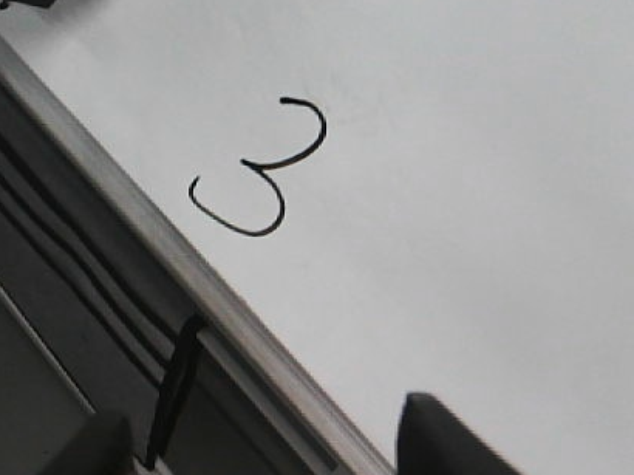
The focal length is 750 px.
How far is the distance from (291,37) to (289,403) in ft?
0.64

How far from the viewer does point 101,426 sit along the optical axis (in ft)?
0.33

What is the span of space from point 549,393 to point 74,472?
0.975ft

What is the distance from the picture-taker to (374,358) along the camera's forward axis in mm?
387

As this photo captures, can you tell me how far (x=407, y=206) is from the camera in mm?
376

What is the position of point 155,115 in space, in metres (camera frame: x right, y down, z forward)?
(-0.095, -0.072, 0.440)

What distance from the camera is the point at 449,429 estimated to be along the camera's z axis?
0.10 metres

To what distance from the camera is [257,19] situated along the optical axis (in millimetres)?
409

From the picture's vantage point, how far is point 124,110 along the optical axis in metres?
0.45

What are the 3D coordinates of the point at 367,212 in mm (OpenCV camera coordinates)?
(25, -13, 385)

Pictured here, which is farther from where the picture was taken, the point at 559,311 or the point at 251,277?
the point at 251,277

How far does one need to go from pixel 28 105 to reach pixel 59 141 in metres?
0.04

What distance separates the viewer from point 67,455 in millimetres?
93

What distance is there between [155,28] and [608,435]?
31.8cm

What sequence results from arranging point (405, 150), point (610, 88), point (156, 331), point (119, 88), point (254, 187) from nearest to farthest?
point (610, 88)
point (405, 150)
point (254, 187)
point (119, 88)
point (156, 331)

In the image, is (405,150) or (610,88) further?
(405,150)

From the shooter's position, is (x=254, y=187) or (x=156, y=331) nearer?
(x=254, y=187)

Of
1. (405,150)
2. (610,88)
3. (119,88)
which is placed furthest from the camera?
(119,88)

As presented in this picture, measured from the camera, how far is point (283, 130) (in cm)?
40.4

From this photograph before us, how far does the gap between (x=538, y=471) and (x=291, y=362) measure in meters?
0.13

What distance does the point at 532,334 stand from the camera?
1.156 feet

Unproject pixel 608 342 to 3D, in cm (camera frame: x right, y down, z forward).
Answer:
(12.6, 4.6, 33.9)

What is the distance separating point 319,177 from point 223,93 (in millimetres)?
76
